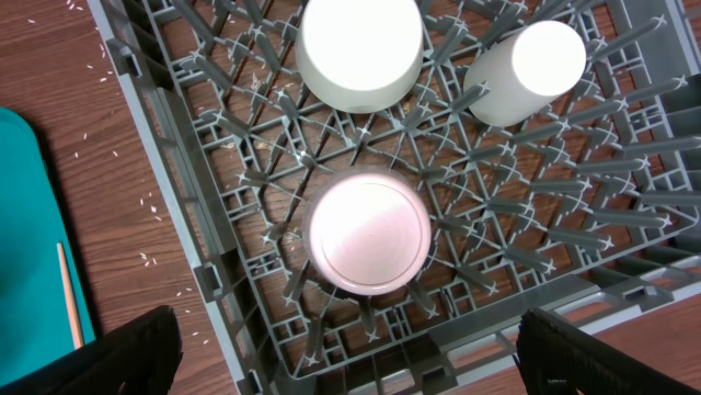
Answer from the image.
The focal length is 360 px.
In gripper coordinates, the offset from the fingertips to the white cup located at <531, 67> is 13.5 cm right, 4.9 cm up and 20.5 cm forward.
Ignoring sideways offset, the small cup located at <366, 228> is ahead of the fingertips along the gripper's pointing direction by 17.5 cm.
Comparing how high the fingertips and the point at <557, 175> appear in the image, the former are lower.
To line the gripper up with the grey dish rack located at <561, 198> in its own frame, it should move 22.4 cm right and 8.6 cm down.
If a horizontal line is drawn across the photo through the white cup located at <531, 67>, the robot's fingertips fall below it.
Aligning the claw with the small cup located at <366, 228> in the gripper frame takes 1.4 cm right and 7.0 cm down.
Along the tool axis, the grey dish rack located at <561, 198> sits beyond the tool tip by 26.9 cm.
